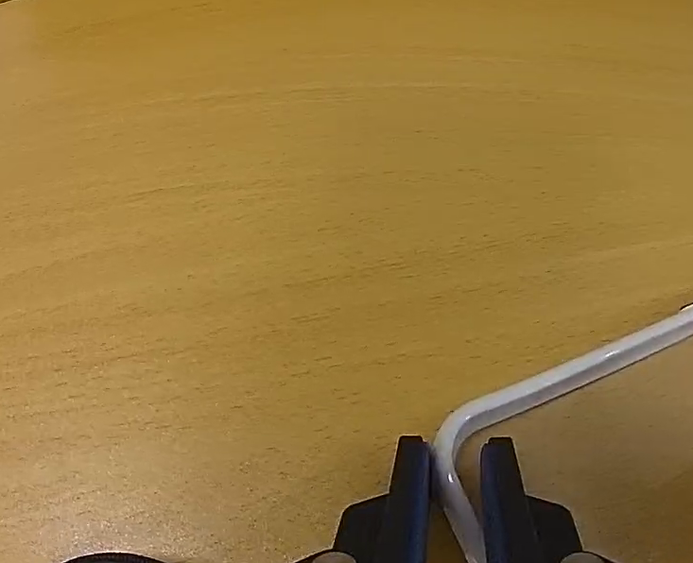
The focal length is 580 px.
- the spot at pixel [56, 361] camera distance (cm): 14.2
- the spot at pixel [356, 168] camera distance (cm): 17.4
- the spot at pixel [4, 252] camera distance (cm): 15.8
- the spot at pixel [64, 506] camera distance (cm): 12.4
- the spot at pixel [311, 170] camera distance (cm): 17.3
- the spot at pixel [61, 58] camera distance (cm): 20.0
